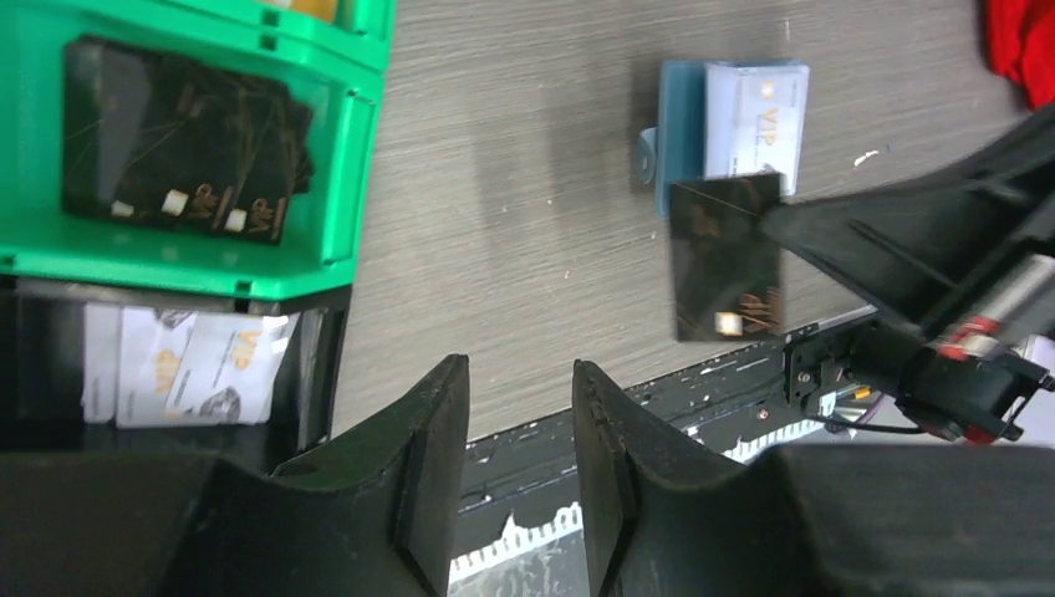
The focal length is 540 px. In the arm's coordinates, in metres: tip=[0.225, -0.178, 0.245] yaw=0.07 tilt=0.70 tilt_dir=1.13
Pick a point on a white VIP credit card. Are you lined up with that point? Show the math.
White VIP credit card: at (235, 348)
Spot straight below the gripper: (390, 240)
Error right in the picture ≈ -0.101 m
Error up in the picture ≈ -0.061 m
Picture right, in the arm's axes = (cos(yaw), sin(yaw)) = (cos(0.07), sin(0.07)) = (0.998, 0.070)
Picture up, in the arm's axes = (-sin(yaw), cos(yaw)) = (-0.070, 0.998)
Move = error right · picture right + error up · picture up = -0.101 · (0.998, 0.070) + (-0.061) · (-0.070, 0.998) = (-0.097, -0.068) m
Goal = tip + move = (0.225, -0.178) + (-0.097, -0.068) = (0.128, -0.246) m
Length of the move = √((-0.097)² + (-0.068)²) = 0.118 m
Lined up (within 0.02 m)? 0.118 ≥ 0.02, so no
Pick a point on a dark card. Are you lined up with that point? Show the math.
Dark card: at (723, 254)
Spot straight below the gripper: (390, 240)
Error right in the picture ≈ 0.138 m
Error up in the picture ≈ 0.007 m, ignoring height (the point only appears below the landing spot because of the viewpoint)
Picture right, in the arm's axes = (cos(yaw), sin(yaw)) = (cos(0.07), sin(0.07)) = (0.998, 0.070)
Picture up, in the arm's axes = (-sin(yaw), cos(yaw)) = (-0.070, 0.998)
Move = error right · picture right + error up · picture up = 0.138 · (0.998, 0.070) + 0.007 · (-0.070, 0.998) = (0.137, 0.017) m
Goal = tip + move = (0.225, -0.178) + (0.137, 0.017) = (0.362, -0.161) m
Length of the move = √(0.137² + 0.017²) = 0.138 m
Lined up (within 0.02 m)? 0.138 ≥ 0.02, so no
